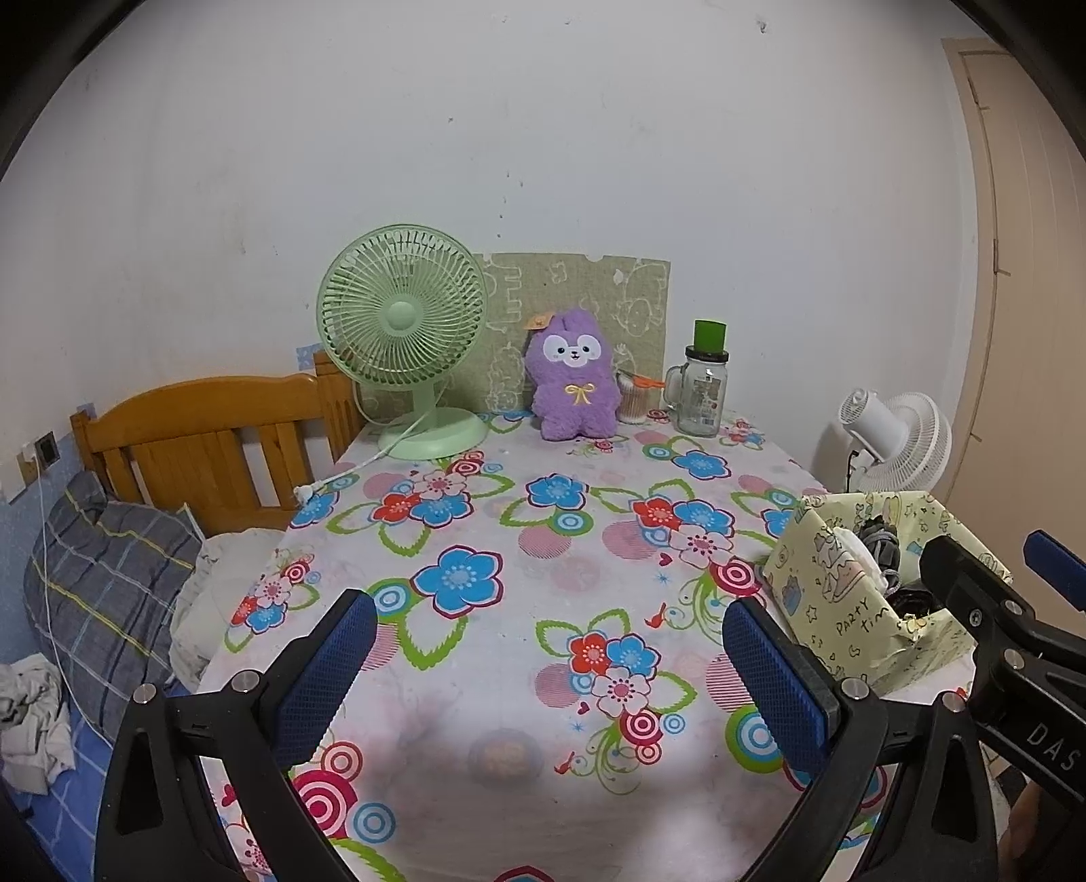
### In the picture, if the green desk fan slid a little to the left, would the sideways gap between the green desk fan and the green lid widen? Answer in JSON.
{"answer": "yes"}

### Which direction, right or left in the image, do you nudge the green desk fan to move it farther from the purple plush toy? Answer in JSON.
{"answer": "left"}

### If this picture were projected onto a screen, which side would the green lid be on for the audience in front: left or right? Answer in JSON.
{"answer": "right"}

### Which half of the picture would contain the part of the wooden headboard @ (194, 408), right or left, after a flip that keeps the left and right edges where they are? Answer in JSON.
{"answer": "left"}

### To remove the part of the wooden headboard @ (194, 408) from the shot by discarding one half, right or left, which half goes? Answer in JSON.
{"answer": "left"}

